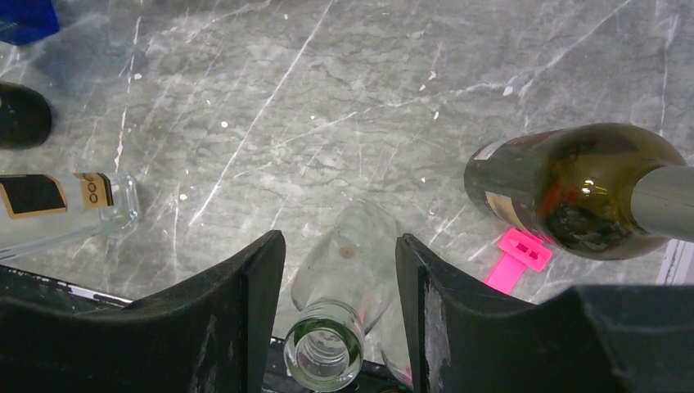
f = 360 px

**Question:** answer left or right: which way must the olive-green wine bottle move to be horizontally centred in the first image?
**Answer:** right

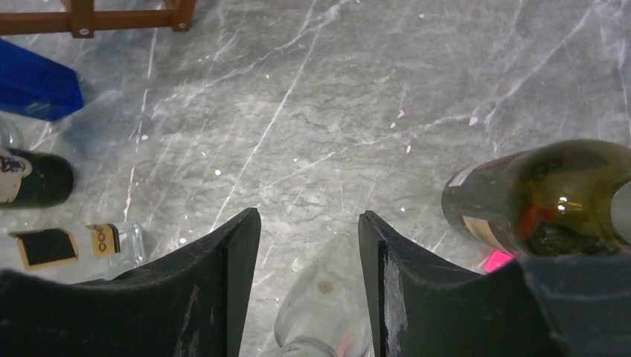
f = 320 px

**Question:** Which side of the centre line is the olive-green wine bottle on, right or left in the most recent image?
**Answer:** left

